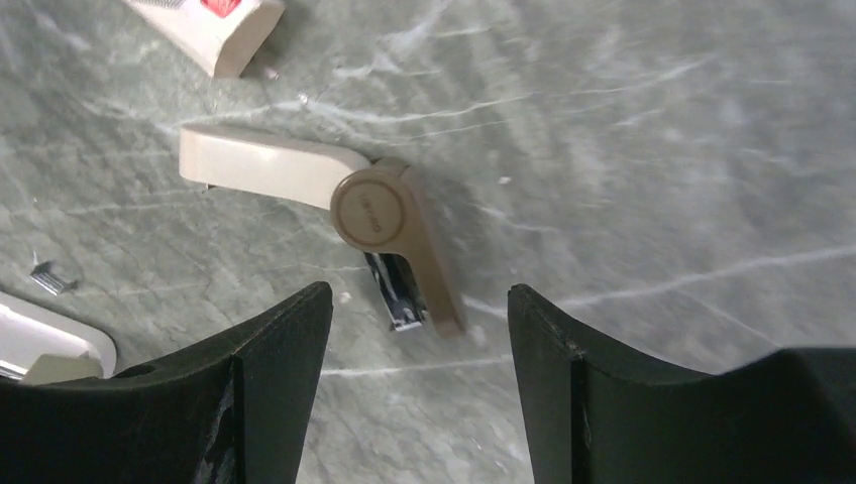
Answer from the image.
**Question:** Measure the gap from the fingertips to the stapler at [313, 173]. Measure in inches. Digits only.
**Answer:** 2.1

